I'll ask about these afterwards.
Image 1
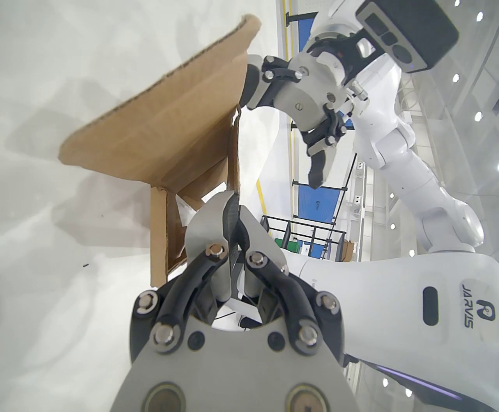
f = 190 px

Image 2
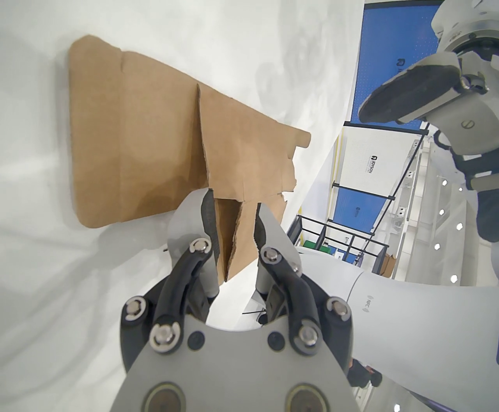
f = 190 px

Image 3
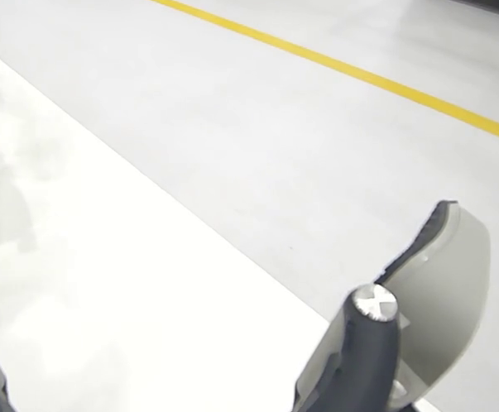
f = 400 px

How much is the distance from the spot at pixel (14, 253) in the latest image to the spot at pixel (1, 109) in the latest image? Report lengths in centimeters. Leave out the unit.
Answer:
25.5
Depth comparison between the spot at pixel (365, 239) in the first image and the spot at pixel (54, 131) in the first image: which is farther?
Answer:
spot at pixel (365, 239) in the first image
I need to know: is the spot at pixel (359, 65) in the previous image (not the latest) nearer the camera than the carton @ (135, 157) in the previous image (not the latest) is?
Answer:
no
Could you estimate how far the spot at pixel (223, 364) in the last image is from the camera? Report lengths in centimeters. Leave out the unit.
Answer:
32.1
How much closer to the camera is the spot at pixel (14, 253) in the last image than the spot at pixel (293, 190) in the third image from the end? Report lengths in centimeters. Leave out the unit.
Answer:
379.7
